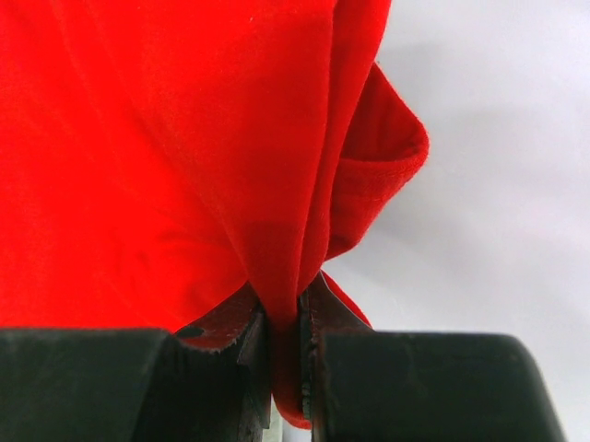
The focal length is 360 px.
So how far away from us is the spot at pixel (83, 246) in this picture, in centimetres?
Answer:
About 18.4 cm from the camera.
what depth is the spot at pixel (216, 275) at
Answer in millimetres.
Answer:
Roughly 162 mm from the viewpoint.
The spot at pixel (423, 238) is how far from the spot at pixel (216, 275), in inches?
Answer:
It comes to 7.2 in.
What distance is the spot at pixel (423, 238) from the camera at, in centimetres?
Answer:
It's 28.5 cm away.
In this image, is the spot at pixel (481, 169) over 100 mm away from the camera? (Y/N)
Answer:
Y.
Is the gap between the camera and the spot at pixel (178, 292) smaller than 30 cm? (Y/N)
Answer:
Y.
